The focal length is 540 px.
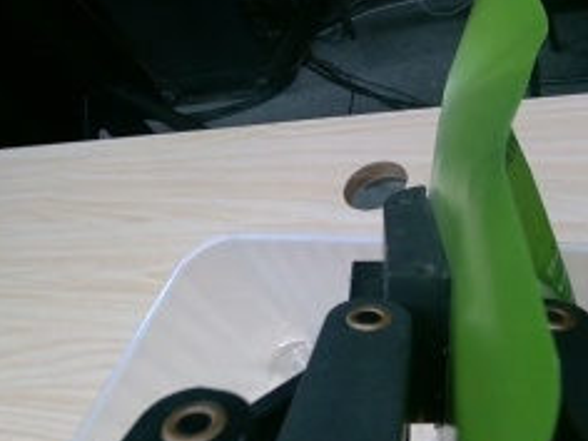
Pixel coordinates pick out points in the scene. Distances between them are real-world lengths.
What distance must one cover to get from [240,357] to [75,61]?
141.0 cm

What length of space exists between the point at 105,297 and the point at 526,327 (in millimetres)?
423

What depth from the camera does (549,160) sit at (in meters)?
0.34

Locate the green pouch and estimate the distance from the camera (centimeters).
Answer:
[492, 272], 6.8 centimeters

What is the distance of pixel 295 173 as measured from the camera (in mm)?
449

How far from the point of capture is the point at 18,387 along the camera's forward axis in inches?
16.54

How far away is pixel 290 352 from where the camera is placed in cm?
33.1

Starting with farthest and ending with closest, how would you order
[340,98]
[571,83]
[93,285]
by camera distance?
[340,98] > [571,83] > [93,285]

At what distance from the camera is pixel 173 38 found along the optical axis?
1736 mm

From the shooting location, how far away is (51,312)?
0.46m

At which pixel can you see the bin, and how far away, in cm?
(163, 330), 27.4 cm

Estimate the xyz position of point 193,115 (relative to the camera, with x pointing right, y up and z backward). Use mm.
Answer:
(-329, 353, -1881)

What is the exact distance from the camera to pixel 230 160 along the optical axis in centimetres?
50.0

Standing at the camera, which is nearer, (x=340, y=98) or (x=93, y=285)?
(x=93, y=285)

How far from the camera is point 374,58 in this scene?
1.70m

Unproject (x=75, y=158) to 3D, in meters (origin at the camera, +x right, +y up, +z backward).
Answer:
(-0.229, 0.068, -0.621)

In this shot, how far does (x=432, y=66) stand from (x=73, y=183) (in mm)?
1229

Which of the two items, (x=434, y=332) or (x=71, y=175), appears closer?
(x=434, y=332)
